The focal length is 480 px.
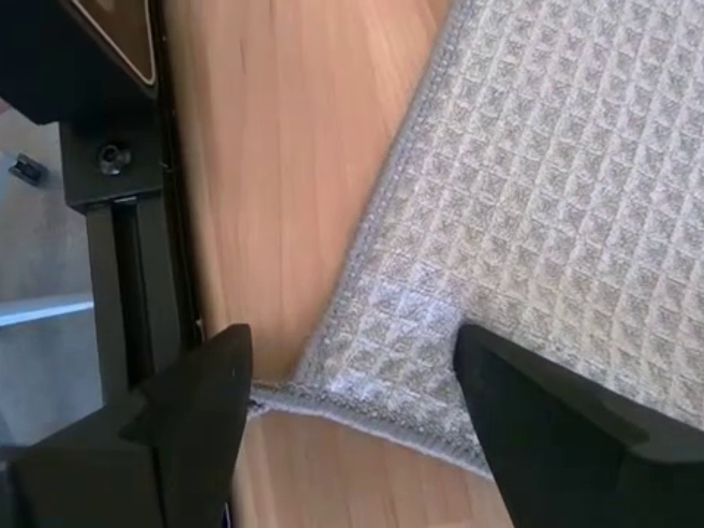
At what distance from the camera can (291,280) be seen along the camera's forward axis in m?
0.104

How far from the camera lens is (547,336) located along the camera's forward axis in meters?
0.102

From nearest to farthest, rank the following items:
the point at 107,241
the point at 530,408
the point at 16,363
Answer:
the point at 530,408 → the point at 107,241 → the point at 16,363

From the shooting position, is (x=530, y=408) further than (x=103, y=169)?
No

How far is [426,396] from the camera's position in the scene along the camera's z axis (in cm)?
9.9

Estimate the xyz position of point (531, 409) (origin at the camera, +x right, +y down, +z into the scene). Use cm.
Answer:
(2.7, 2.2, 7.5)

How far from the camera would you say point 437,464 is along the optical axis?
0.099 metres

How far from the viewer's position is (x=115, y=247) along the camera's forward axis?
0.316ft

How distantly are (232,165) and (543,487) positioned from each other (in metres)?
0.086

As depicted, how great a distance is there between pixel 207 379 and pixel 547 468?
5.2 cm

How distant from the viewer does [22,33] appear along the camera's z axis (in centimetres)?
7.6

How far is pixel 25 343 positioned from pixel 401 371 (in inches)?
33.08

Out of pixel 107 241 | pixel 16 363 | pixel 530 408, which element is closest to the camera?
pixel 530 408

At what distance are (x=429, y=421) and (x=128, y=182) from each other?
0.262ft

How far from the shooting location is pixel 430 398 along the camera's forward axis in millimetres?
99

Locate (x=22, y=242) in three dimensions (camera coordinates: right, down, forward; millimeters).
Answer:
(-546, -35, 752)

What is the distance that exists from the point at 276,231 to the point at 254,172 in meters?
0.015

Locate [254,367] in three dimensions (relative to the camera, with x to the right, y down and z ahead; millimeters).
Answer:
(-16, 17, 77)

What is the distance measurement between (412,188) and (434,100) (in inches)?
0.87

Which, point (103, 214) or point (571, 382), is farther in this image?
point (103, 214)

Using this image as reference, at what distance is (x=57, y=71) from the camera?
86 millimetres

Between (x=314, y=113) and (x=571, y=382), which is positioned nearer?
(x=571, y=382)

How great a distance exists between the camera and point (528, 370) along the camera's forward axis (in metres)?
0.078
